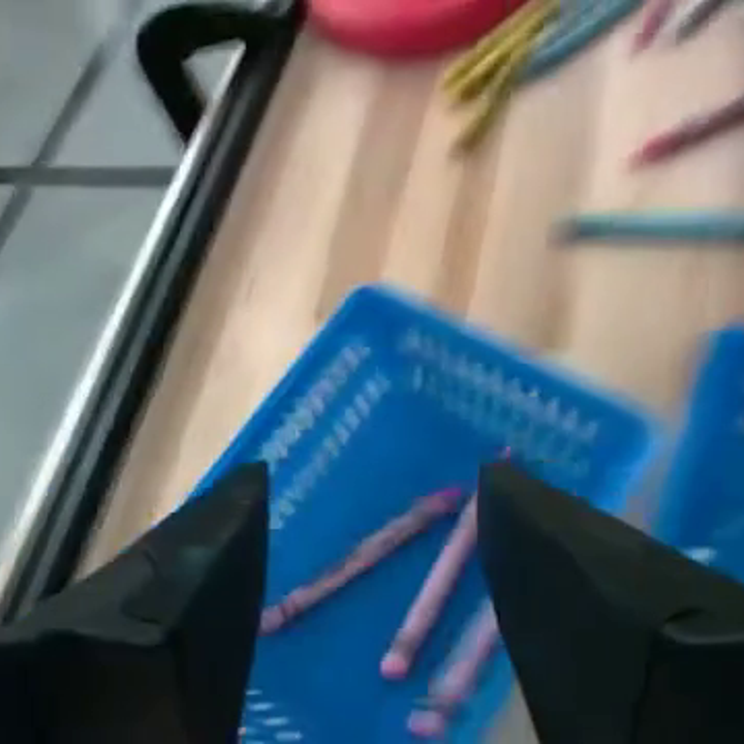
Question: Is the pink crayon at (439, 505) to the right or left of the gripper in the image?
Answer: right

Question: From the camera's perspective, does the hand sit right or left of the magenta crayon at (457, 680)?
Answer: left

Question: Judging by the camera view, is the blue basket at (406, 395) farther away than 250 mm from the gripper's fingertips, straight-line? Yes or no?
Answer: no

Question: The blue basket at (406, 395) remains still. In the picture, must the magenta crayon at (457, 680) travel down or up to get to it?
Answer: up

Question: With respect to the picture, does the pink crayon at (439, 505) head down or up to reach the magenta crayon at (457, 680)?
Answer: down

